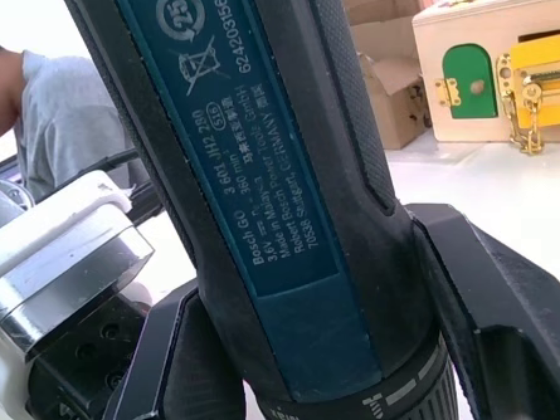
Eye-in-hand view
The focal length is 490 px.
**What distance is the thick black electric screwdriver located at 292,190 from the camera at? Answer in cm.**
Somewhere near 6.3 cm.

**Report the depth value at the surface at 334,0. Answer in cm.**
Roughly 6.2 cm from the viewpoint.

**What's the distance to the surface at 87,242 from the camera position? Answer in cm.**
It's about 12.1 cm away.

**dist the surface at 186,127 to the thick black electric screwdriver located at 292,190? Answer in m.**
Approximately 0.015 m.

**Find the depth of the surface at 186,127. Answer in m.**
Roughly 0.061 m.

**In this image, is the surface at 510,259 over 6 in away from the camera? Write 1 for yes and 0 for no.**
0

